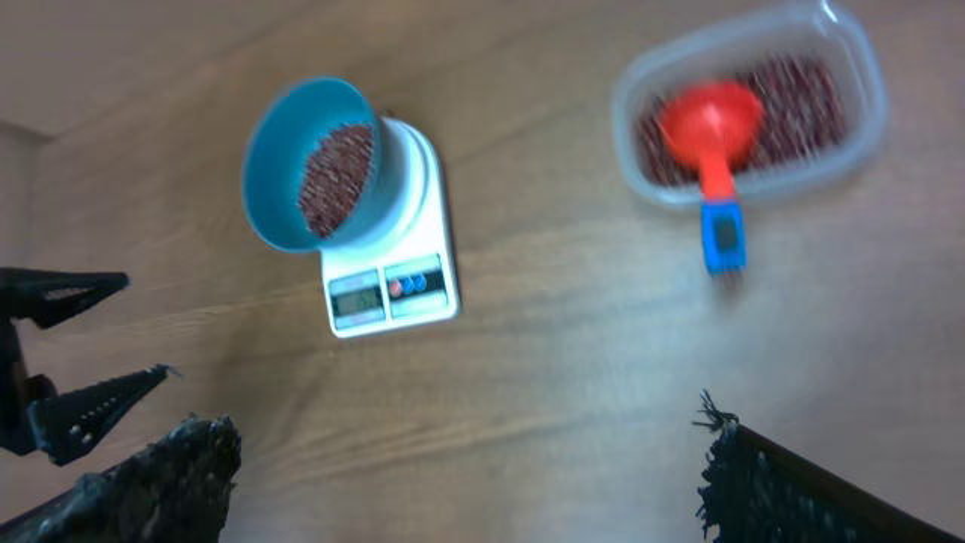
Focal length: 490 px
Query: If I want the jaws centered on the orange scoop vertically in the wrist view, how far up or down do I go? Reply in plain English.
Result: Roughly 2.4 cm up.
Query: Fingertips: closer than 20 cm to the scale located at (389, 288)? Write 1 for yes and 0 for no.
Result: 0
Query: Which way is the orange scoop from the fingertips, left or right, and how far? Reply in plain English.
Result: Estimate: 17.0 cm to the right.
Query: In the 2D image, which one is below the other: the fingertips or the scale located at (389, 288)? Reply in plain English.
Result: The fingertips appear below the scale located at (389, 288) in the 2D image.
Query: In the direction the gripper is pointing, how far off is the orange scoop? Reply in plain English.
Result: 30.1 cm more.
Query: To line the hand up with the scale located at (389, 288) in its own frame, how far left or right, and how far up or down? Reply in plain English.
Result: Move 9.2 cm to the left and 15.2 cm down.
